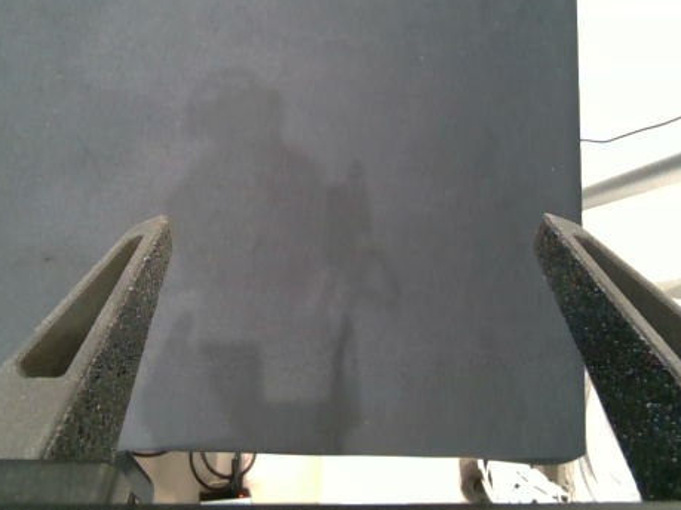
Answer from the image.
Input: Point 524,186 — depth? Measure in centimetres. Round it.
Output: 37 cm
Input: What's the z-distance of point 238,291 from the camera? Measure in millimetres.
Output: 297 mm
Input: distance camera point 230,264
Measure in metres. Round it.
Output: 0.30 m
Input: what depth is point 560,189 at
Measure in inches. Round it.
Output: 15 in
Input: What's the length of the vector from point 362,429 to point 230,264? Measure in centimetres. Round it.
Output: 13 cm
